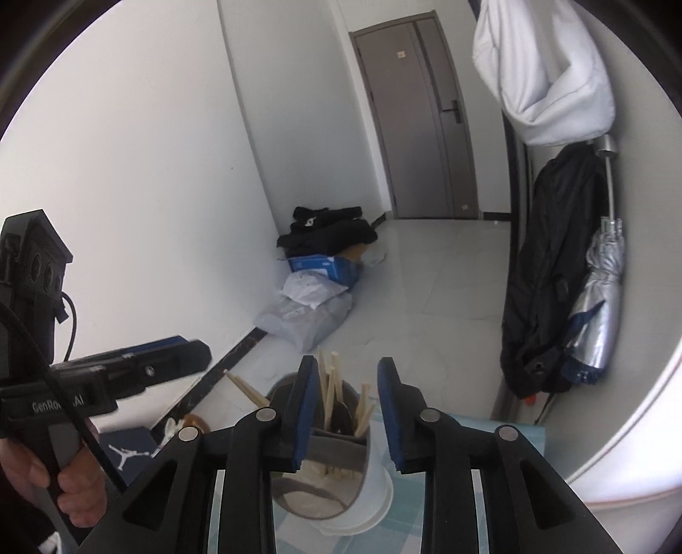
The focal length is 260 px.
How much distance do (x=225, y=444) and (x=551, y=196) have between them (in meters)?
0.403

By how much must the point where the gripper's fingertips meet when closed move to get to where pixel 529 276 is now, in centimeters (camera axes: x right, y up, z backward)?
(25.6, 6.4, -18.1)

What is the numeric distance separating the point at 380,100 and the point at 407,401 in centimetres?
256.1

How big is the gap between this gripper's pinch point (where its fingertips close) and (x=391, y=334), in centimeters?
102.4

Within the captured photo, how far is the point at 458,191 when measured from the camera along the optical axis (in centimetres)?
207.8

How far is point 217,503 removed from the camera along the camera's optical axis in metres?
0.255

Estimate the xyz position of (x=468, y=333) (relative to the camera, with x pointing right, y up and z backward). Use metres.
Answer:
(0.500, -0.158, -1.014)

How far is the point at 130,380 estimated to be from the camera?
87 mm

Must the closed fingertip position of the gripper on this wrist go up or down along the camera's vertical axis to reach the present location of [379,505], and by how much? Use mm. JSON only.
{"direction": "down", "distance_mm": 186}

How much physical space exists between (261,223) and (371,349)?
0.815 meters

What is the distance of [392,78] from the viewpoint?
1.700 m

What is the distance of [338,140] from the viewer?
68.76 inches

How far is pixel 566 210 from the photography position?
0.240 m

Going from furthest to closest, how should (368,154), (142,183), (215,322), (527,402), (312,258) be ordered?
(368,154), (312,258), (215,322), (142,183), (527,402)

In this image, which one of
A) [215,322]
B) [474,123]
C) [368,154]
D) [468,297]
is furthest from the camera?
[368,154]

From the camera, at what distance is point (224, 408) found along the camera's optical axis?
93.9 centimetres

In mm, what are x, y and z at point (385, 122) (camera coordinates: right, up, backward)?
(341, 1575, -2008)

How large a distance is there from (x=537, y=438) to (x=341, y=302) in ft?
3.563

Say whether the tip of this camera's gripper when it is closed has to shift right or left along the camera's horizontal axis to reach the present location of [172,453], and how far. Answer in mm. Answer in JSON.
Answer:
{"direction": "left", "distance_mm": 55}

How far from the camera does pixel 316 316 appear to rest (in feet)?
3.851

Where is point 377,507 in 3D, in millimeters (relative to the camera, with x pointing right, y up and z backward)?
(30, -221, -208)

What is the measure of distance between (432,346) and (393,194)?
1.847m

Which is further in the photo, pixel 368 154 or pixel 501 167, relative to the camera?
pixel 368 154

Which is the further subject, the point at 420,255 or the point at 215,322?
the point at 420,255

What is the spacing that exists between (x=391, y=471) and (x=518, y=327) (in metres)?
0.298

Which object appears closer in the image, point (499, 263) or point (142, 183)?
point (142, 183)

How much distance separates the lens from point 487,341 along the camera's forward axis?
94.0 cm
